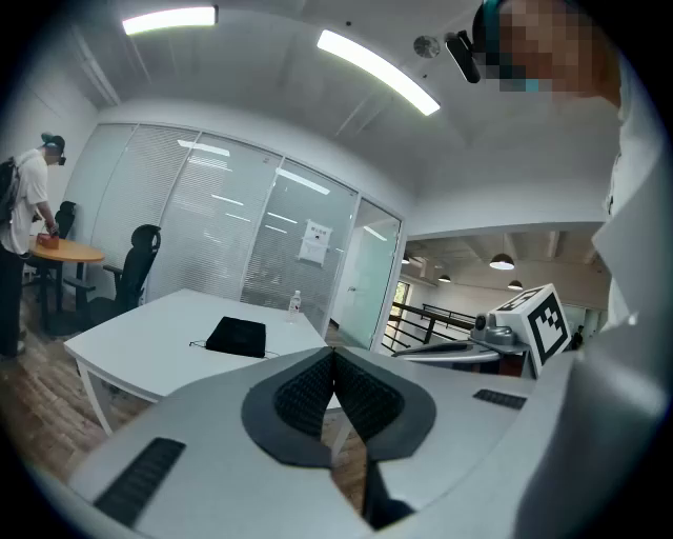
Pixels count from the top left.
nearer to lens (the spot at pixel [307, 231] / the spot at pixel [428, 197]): spot at pixel [307, 231]
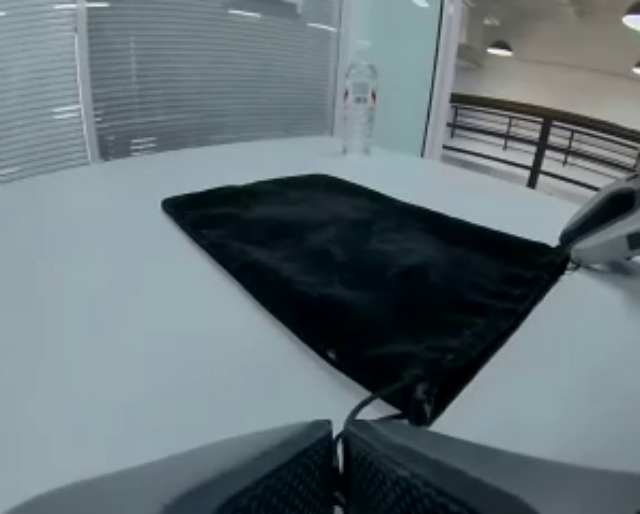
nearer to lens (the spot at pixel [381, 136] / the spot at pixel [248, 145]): spot at pixel [248, 145]
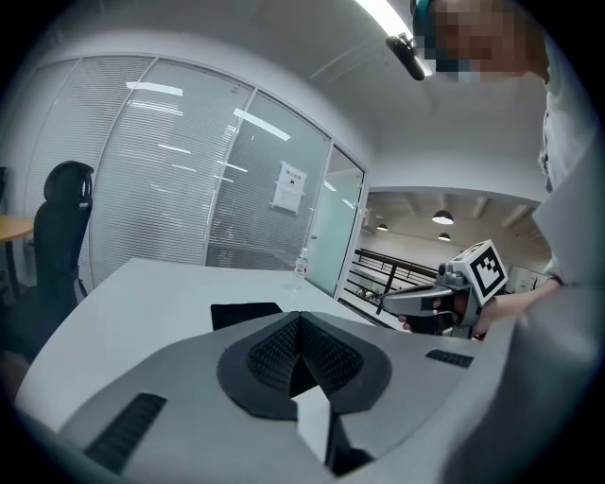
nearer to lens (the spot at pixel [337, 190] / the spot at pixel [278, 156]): spot at pixel [278, 156]
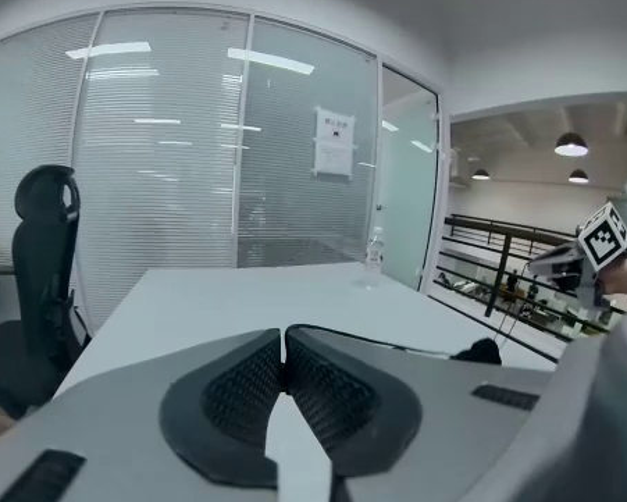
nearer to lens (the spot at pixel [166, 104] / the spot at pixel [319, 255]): spot at pixel [166, 104]
